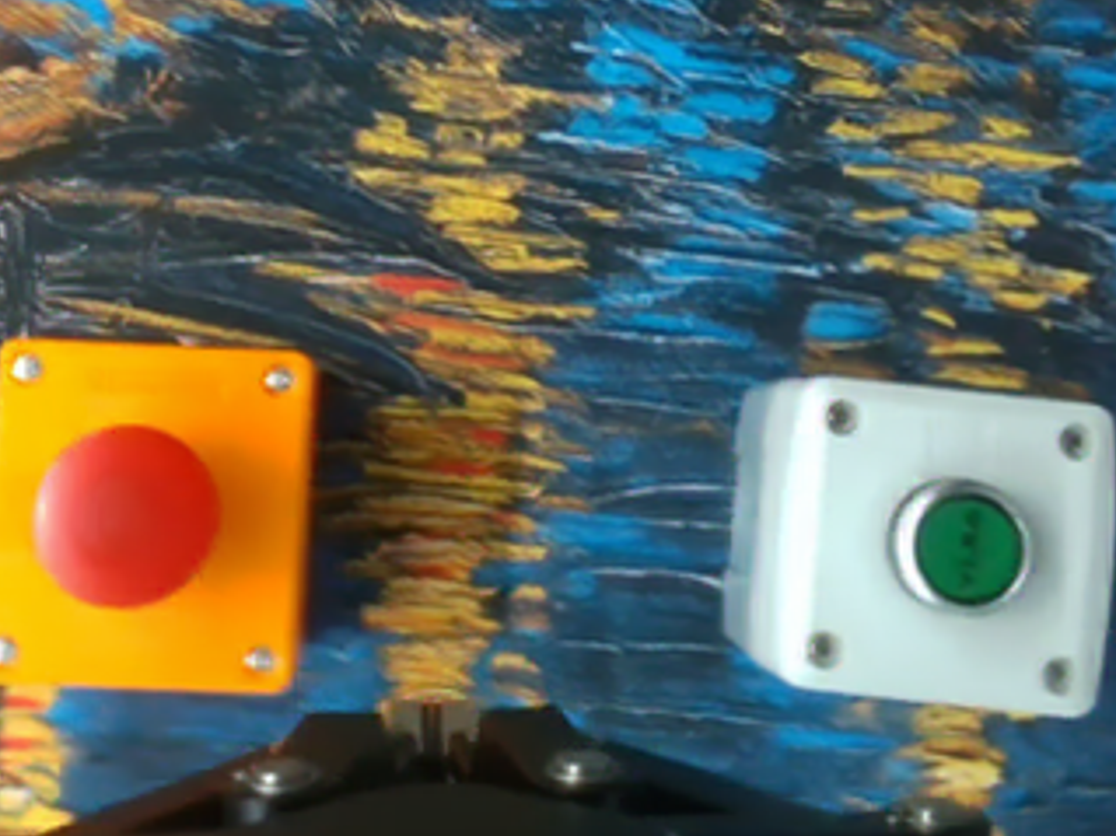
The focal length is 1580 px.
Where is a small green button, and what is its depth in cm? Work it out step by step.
Pixel: (967, 540)
Opposite edges: (927, 509), (1007, 588)
Size in the image = √((1007 − 927)² + (588 − 509)²) = 112 px
Actual size ≈ 2.4 cm
Depth = focal length × actual size ÷ size in the image = 1580 × 2.4 ÷ 112 = 33.9 cm
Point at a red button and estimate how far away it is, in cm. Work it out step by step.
Pixel: (127, 494)
Opposite edges: (36, 517), (218, 517)
Size in the image = 218 − 36 = 182 px
Actual size ≈ 3.9 cm
Depth = focal length × actual size ÷ size in the image = 1580 × 3.9 ÷ 182 = 33.9 cm
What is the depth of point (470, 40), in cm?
44.0
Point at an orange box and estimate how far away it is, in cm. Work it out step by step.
Pixel: (215, 638)
Opposite edges: (137, 687), (153, 348)
Size in the image = √((153 − 137)² + (687 − 348)²) = 339 px
Actual size ≈ 7.7 cm
Depth = focal length × actual size ÷ size in the image = 1580 × 7.7 ÷ 339 = 35.9 cm
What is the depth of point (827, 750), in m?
0.423
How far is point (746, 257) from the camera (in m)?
0.436
